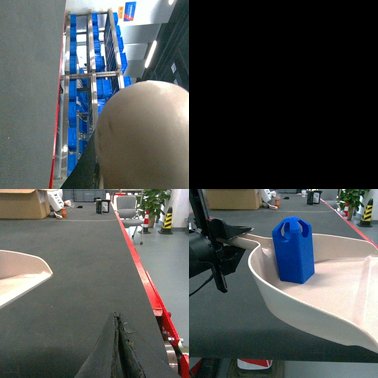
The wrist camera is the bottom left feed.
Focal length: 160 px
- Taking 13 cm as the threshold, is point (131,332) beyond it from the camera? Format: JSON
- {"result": false}
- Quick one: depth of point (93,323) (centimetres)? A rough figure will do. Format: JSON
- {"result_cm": 39}
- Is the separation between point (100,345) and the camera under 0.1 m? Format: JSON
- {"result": true}
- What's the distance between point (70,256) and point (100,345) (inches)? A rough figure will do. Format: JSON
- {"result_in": 28}
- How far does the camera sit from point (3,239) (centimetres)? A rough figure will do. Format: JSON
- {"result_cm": 101}
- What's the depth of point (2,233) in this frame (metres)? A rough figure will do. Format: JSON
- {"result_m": 1.12}
